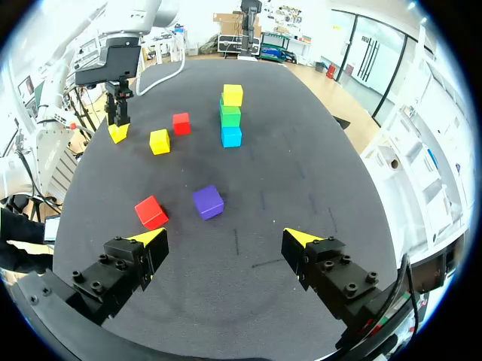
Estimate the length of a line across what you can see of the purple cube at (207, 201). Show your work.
Real size ≈ 3.1 cm
Edges: (197, 207), (220, 196)
Apparent size = √((220 − 197)² + (207 − 196)²) = 25 px
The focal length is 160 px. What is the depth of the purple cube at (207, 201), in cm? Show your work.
Depth = focal length × real size / apparent size = 160 × 3.1 / 25 = 19.8 cm
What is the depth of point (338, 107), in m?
2.103
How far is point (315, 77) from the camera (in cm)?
283.0
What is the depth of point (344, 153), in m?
0.301
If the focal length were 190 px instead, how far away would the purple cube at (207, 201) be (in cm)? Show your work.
Depth = focal length × real size / apparent size = 190 × 3.1 / 25 = 23.6 cm
